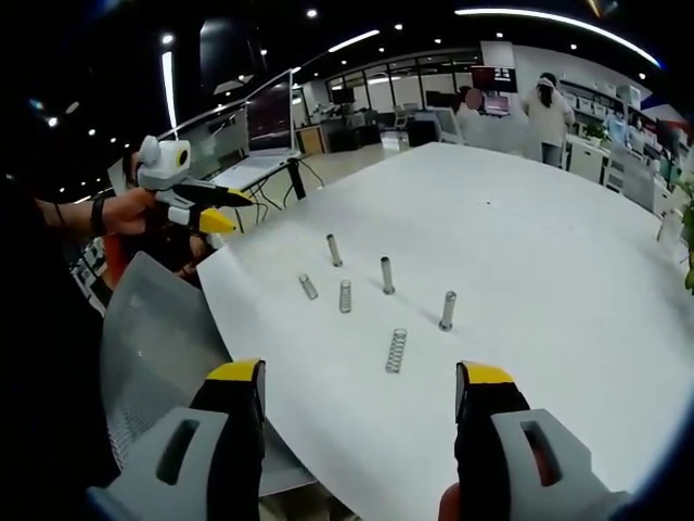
Of the pair the spot at <348, 218> and the spot at <324, 288>, the one farther out is the spot at <348, 218>.
Along the camera's viewing axis, the spot at <402, 287> is 12.9 in out.
Taking depth into account, the spot at <402, 287> and the spot at <359, 78> are 251.1 in apart.
Of the spot at <480, 212> and the spot at <257, 168>, the more remote from the camera is the spot at <257, 168>.
The distance separating the spot at <324, 288> and the spot at <348, 218> is roughly 8.6 in.
In the real scene, the spot at <257, 168> and the spot at <480, 212> are separated by 22.5 in, point to point.
